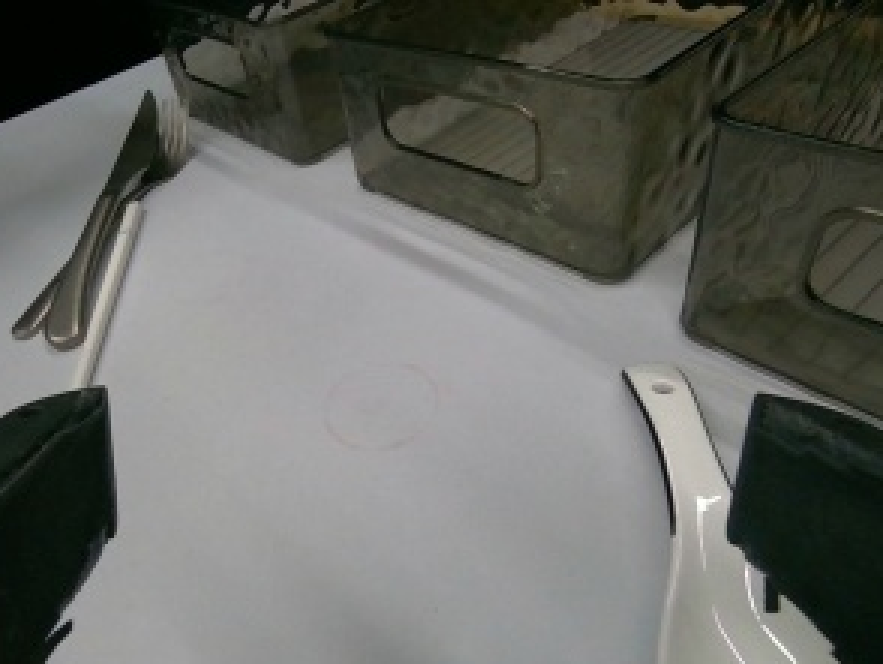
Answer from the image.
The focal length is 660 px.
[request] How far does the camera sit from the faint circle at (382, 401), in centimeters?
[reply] Roughly 22.6 cm
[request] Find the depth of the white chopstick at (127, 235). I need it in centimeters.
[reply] Roughly 34.4 cm
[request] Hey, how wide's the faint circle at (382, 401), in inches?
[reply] Roughly 1.5 in
